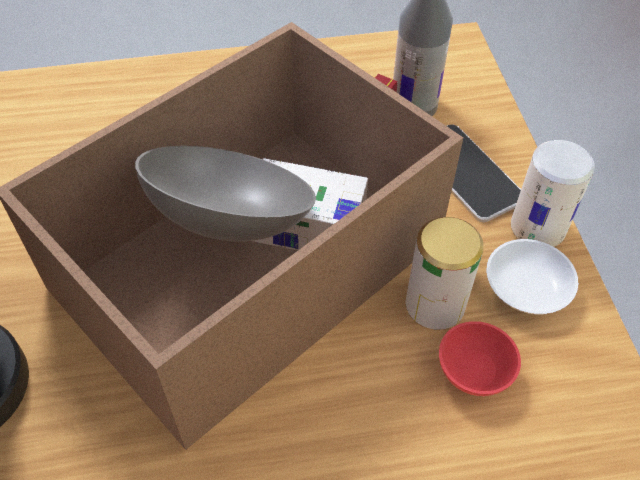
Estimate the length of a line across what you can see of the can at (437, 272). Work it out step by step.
Actual span ≈ 6.2 cm
Edges: (412, 267), (474, 279)
Span in pixels = √((474 - 412)² + (279 - 267)²) = 63 px
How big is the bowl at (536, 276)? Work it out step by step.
Actual span ≈ 9.9 cm
Edges: (487, 276), (577, 276)
Span in pixels = 577 - 487 = 90 px
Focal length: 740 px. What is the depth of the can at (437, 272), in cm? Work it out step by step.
Depth = focal length · actual span / span in pixels = 740 · 6.2 / 63 = 72.8 cm
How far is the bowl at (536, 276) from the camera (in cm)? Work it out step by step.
Depth = focal length · actual span / span in pixels = 740 · 9.9 / 90 = 81.4 cm
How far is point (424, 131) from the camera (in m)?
0.774
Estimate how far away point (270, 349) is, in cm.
72.3
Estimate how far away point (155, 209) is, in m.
0.875
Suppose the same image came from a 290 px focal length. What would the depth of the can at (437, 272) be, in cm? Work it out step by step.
Depth = focal length · actual span / span in pixels = 290 · 6.2 / 63 = 28.5 cm
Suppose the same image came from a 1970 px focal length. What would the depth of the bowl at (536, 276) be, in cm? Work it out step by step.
Depth = focal length · actual span / span in pixels = 1970 · 9.9 / 90 = 216.7 cm
